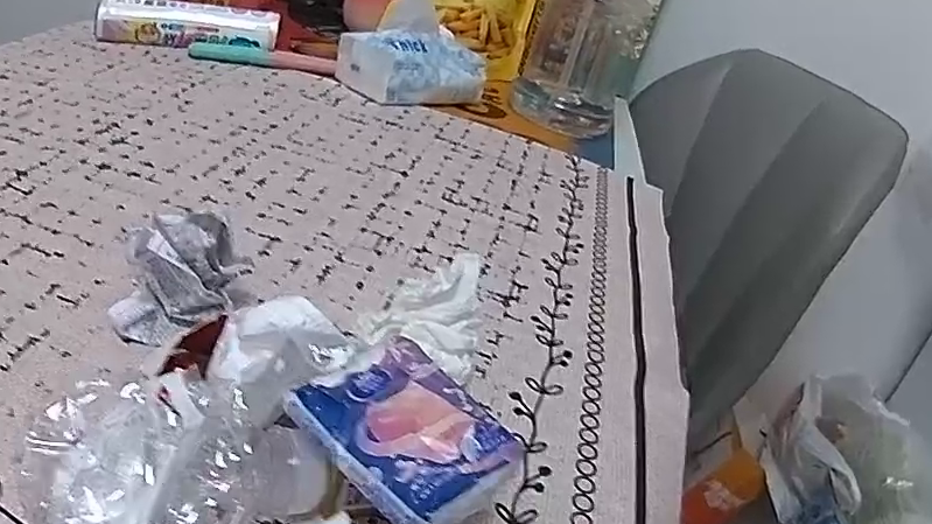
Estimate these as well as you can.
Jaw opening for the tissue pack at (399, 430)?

about 6.6 cm

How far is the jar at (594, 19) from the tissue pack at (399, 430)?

about 61.6 cm

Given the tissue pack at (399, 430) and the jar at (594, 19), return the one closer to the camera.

the tissue pack

